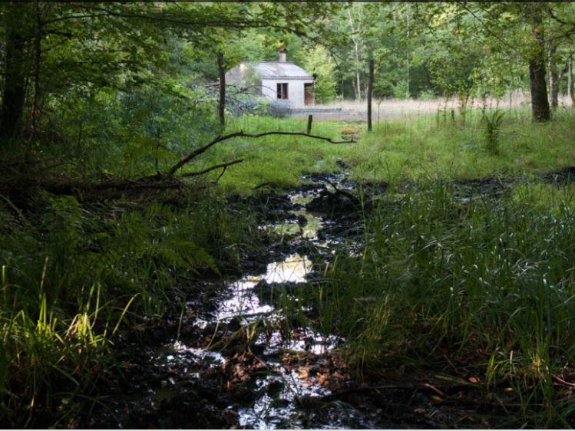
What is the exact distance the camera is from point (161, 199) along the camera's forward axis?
649 cm

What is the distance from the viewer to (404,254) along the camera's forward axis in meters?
4.15

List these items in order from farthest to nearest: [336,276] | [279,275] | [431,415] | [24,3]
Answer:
[24,3] → [279,275] → [336,276] → [431,415]

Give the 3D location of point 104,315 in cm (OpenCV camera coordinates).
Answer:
(-118, 64, 372)

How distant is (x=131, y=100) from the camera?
12228 mm

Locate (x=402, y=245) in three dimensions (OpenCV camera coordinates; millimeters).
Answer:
(891, 229, 4462)

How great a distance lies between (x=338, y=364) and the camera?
3.40 m

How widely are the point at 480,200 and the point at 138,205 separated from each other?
339cm

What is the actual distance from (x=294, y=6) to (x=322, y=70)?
33.4 m

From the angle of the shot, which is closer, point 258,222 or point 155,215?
point 155,215

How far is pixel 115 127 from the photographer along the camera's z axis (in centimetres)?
951

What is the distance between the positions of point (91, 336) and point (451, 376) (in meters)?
2.01

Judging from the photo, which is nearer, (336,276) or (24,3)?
(336,276)

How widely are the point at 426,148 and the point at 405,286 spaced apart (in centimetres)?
1060

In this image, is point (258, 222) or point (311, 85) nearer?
point (258, 222)

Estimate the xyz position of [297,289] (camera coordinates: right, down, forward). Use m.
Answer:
(0.08, 0.57, 4.45)

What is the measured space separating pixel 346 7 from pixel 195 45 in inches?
102

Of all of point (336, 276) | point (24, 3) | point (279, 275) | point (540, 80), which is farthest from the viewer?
point (540, 80)

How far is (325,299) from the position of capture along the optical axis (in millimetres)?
4326

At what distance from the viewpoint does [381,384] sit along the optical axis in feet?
10.5

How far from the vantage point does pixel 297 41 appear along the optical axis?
3312 centimetres

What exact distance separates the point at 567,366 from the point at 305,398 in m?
1.48

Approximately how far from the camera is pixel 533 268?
3.84 m
